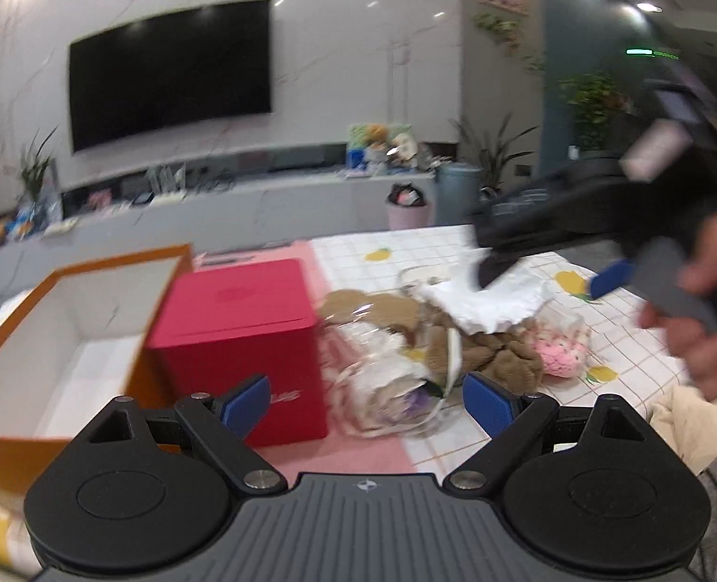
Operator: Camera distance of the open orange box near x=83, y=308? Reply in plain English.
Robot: By my estimate, the open orange box near x=83, y=308 is 36.6cm from the camera.
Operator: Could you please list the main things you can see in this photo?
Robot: There is a red box, an open orange-and-white box, a pile of soft and wrapped items on a patterned tablecloth, black gripper parts, a hand, potted plants, a bin and a dark wall-mounted screen.
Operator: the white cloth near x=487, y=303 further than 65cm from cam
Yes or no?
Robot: no
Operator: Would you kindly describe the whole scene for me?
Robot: A black gripper with blue pads reaches toward a table covered with a white, grid-patterned cloth with yellow fruit prints. On the table are a red box, an open box with an orange rim and a heap of soft, crumpled items, while a blurry hand holds a dark device on the right. Behind it all is a room with a long counter, some plants and a large dark screen on a pale marbled wall.
